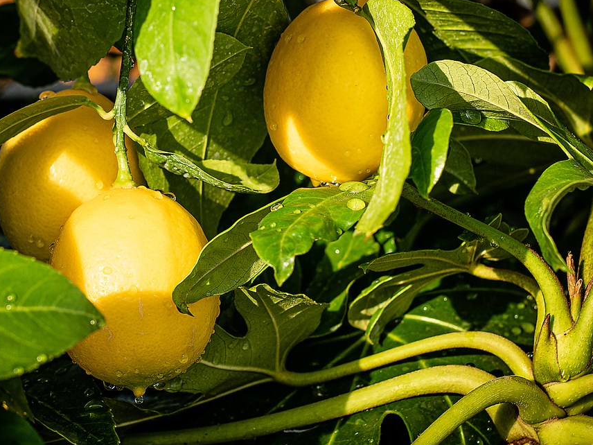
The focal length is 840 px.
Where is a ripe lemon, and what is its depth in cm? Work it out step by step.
Pixel: (136, 286)
Edge pixels: (118, 189), (152, 384)
Apparent span = sqrt((152 - 118)^2 + (384 - 189)^2) = 198 px
Actual span: about 7.4 cm
Depth = focal length * actual span / apparent span = 840 * 7.4 / 198 = 31.4 cm
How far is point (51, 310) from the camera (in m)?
0.25
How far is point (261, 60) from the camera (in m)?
0.37
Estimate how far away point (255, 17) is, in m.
0.36
